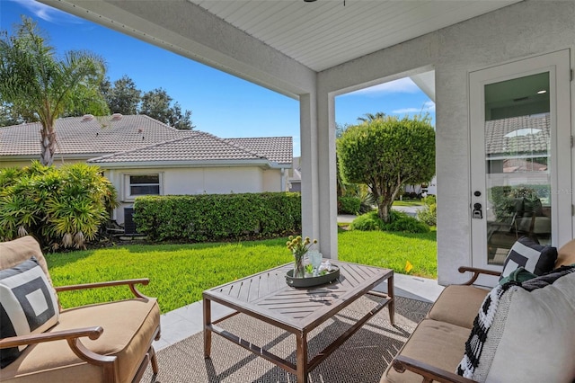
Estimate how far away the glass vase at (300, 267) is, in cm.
248.0
